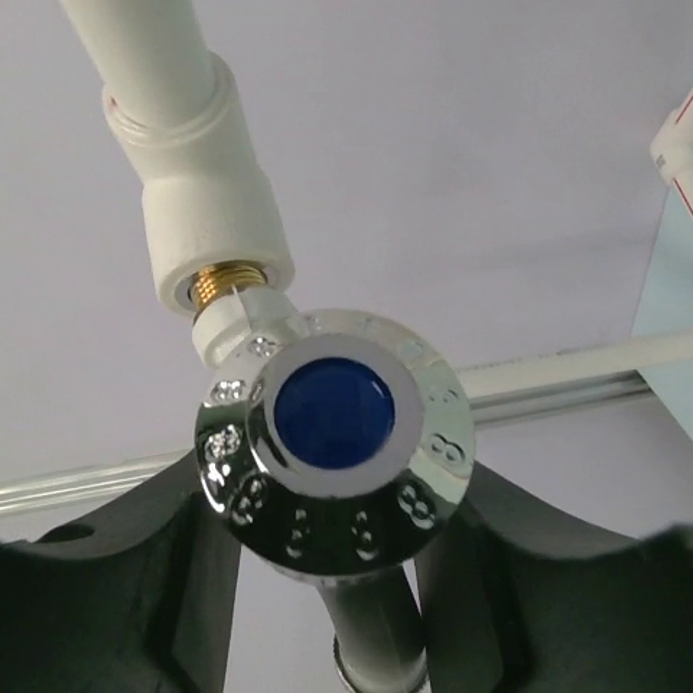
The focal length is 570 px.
### teleop check: sideways distance from claw to the white faucet @ [374, 621]?
right 0.9 cm

